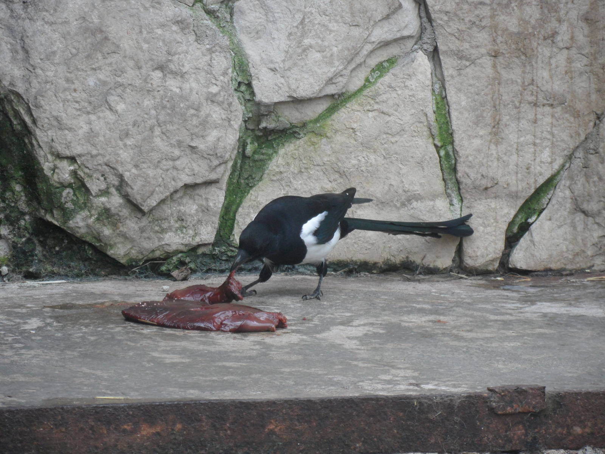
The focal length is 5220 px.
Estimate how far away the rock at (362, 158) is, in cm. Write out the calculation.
Edges: (236, 214), (459, 214)
True span ≈ 35.5 cm
Span in the image = 459 - 236 = 223 px
Depth = focal length * true span / span in the image = 5220 * 35.5 / 223 = 831.0 cm
